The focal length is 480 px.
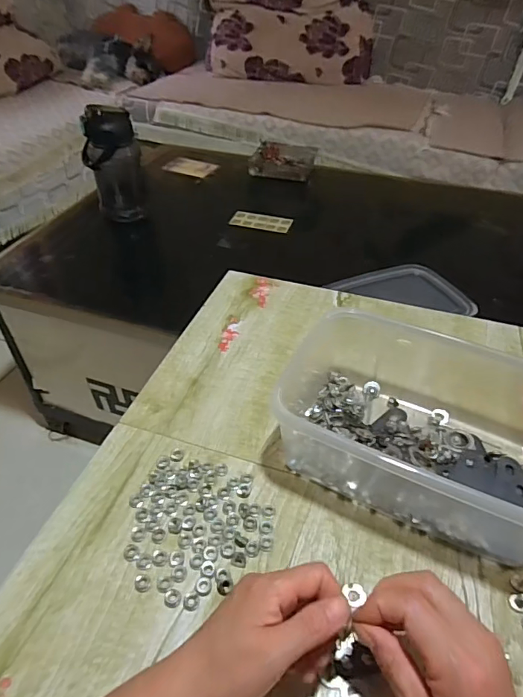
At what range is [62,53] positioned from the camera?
2005mm

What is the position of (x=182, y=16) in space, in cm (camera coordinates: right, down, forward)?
(-34.3, -145.1, 207.2)

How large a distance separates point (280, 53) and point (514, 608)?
199.0 centimetres

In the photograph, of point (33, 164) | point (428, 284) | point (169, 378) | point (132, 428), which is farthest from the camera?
point (33, 164)

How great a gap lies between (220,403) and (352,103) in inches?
59.55

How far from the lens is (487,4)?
5.616 ft

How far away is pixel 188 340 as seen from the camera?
57.3 centimetres

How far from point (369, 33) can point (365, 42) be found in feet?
0.14

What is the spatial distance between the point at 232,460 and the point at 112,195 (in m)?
0.72

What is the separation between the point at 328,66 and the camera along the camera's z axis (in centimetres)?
184.0

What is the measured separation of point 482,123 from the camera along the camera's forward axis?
1626 millimetres

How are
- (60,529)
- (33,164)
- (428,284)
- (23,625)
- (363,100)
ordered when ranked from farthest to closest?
(363,100) → (33,164) → (428,284) → (60,529) → (23,625)

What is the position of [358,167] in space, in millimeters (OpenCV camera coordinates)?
(325, -605, 1590)

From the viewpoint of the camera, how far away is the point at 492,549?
372 mm

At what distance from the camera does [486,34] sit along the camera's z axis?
1748mm

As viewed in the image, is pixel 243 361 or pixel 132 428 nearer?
pixel 132 428

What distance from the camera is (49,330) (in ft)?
3.66

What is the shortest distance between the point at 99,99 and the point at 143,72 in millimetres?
228

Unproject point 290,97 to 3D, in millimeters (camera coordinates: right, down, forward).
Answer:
(105, -898, 1701)

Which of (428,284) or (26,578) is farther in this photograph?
(428,284)

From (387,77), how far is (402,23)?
7.22 inches

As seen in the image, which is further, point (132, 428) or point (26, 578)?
point (132, 428)

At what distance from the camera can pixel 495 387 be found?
20.21 inches
